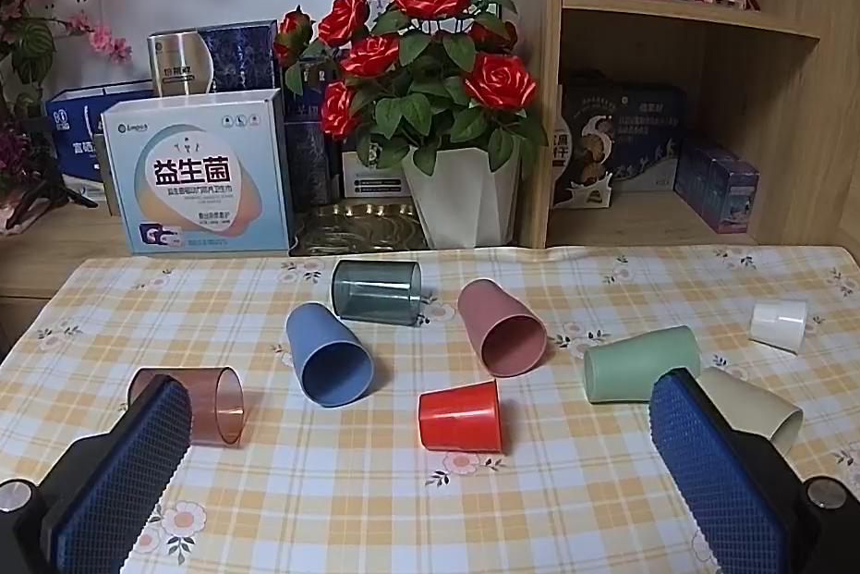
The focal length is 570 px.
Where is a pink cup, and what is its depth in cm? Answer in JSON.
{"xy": [490, 309], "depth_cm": 56.4}
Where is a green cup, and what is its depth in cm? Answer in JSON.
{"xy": [623, 372], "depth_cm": 49.1}
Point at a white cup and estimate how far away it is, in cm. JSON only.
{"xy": [778, 322], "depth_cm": 55.0}
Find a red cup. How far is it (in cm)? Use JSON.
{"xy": [459, 417], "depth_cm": 44.6}
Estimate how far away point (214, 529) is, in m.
0.384
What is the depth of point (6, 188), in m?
0.967
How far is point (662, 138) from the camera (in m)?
1.005
